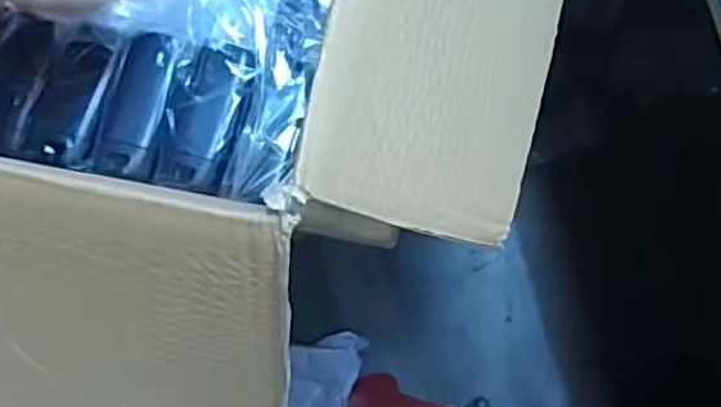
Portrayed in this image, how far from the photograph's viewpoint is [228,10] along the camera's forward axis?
50.0cm

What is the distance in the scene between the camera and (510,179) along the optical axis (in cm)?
40.5

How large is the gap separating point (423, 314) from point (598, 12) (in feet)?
1.82

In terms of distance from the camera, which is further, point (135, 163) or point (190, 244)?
point (135, 163)

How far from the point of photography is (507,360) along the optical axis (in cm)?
110.8

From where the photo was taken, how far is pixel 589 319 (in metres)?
1.09

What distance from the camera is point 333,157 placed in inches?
11.22

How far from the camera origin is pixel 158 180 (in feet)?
1.68

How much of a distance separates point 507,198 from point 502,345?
2.482 feet

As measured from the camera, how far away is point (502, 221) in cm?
40.6

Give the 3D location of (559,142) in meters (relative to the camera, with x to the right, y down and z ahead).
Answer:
(0.333, -0.101, 1.150)

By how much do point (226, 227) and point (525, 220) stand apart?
3.040 feet

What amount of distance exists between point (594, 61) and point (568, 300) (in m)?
0.39

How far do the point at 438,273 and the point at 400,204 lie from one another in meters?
0.85

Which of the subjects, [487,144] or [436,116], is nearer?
[436,116]

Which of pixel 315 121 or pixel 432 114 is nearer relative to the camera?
pixel 315 121

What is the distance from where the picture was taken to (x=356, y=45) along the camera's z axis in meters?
0.29

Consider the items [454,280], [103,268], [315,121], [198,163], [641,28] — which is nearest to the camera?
[315,121]

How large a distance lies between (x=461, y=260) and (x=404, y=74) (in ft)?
2.83

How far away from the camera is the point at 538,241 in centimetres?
114.7

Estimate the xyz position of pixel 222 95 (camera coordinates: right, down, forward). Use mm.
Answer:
(-89, -72, 500)

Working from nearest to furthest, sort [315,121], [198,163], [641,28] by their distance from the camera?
[315,121]
[198,163]
[641,28]

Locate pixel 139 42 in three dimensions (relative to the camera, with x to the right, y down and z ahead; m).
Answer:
(-0.147, -0.110, 0.520)
